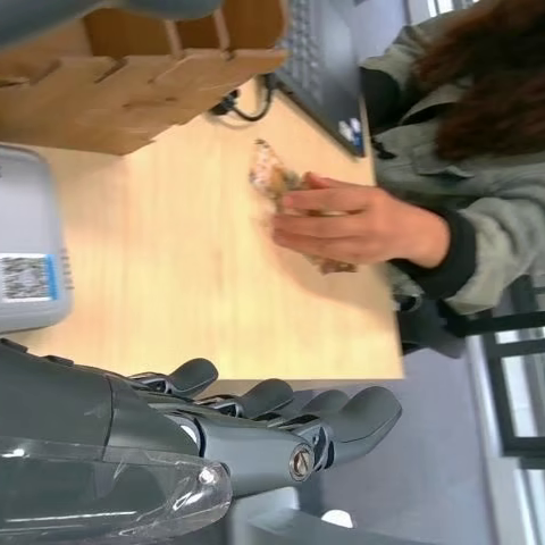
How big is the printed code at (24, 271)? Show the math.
Real size ≈ 2.2 cm
Opposite edges: (24, 254), (24, 301)
Size in pixels = 301 - 254 = 47 px
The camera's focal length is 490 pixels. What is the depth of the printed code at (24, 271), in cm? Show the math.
Distance = focal length × real size / size in pixels = 490 × 2.2 / 47 = 22.9 cm
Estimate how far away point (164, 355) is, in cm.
32.6
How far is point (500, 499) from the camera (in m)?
3.625
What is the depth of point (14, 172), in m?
0.244
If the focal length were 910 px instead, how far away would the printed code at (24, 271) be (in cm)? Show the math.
Distance = focal length × real size / size in pixels = 910 × 2.2 / 47 = 42.6 cm
